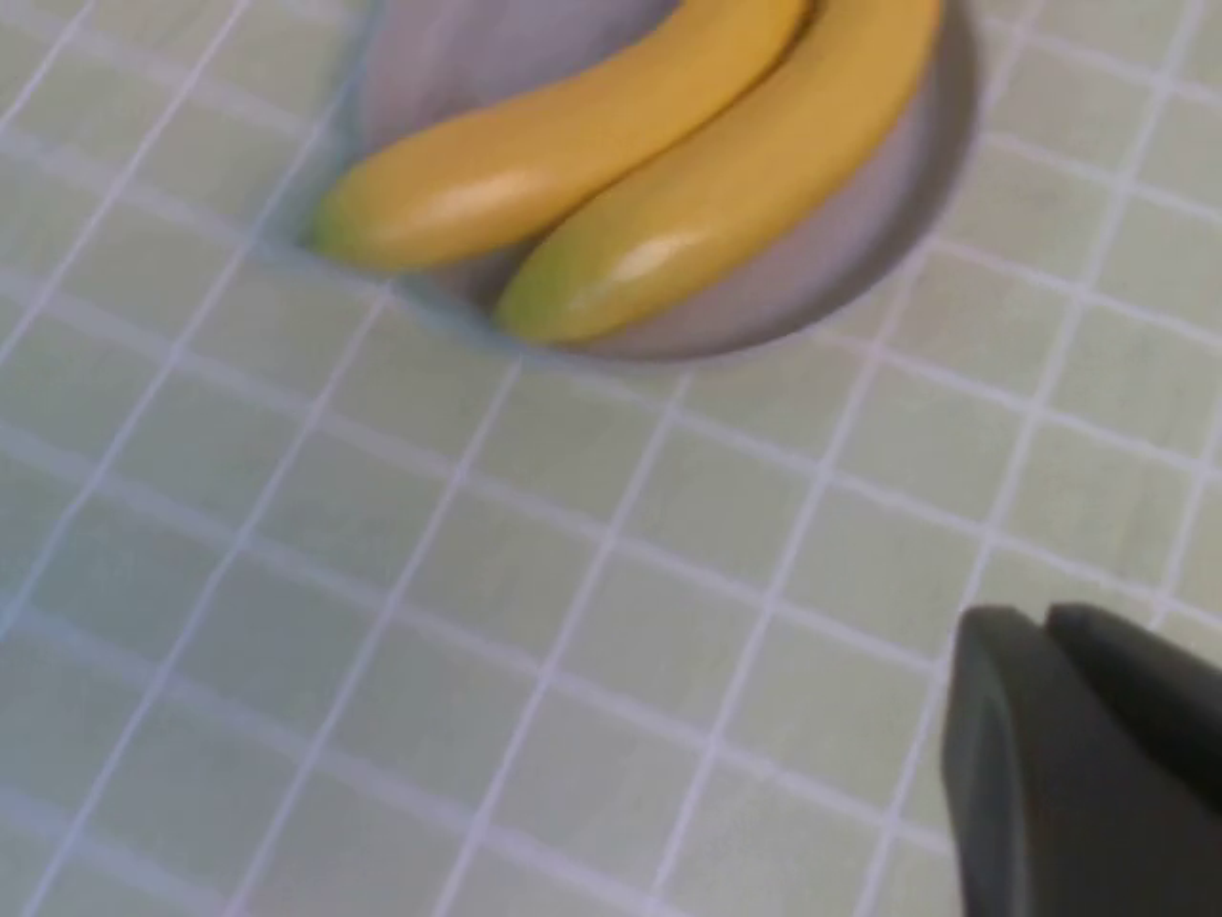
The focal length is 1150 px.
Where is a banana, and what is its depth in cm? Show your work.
Pixel: (718, 195)
Opposite edges: (694, 134), (779, 234)
Span in the image = √((779 − 694)² + (234 − 134)²) = 131 px
Physical span ≈ 3.8 cm
Distance from the camera = focal length × physical span / span in the image = 1150 × 3.8 / 131 = 33.4 cm
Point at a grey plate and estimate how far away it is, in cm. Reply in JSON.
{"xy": [443, 58], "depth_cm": 38.8}
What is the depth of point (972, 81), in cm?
37.0
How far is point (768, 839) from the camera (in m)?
0.311
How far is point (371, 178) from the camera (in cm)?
33.1
